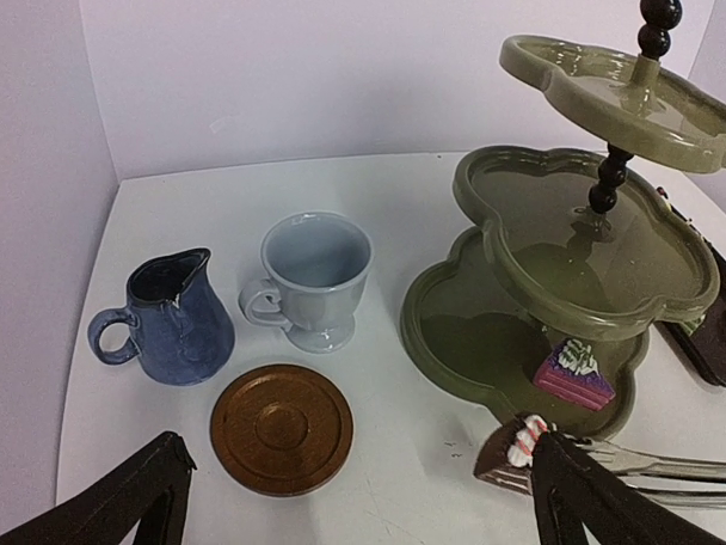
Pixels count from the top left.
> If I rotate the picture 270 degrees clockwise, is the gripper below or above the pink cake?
below
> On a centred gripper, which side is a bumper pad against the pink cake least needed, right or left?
left
